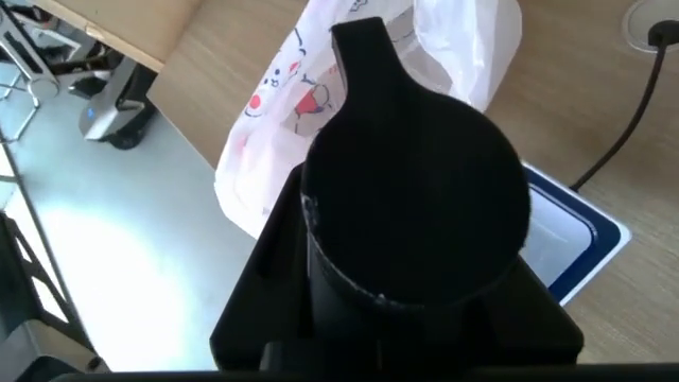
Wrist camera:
Which is closer: pixel x=75, y=231, pixel x=187, y=324?
Pixel x=187, y=324 is closest.
ok so pixel x=110, y=196 and pixel x=22, y=144, which one is further away from the camera in this shot
Pixel x=22, y=144 is farther.
which is deeper pixel x=80, y=264 or pixel x=616, y=118
That would be pixel x=80, y=264.
Need depth of pixel x=136, y=128 from the camera. (in meters)
Roughly 1.63 m.
